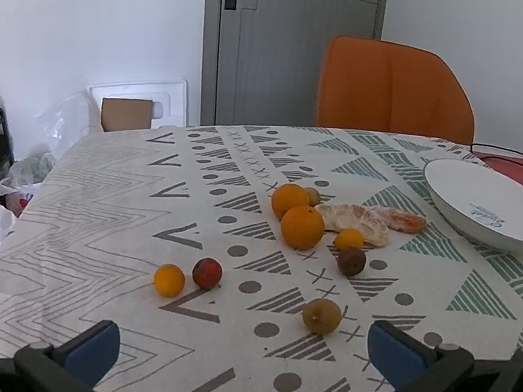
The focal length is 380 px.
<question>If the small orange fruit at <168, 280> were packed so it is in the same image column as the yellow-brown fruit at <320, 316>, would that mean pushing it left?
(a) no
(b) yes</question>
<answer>a</answer>
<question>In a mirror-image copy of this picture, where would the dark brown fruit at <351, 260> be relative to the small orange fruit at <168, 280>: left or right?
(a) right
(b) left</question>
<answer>b</answer>
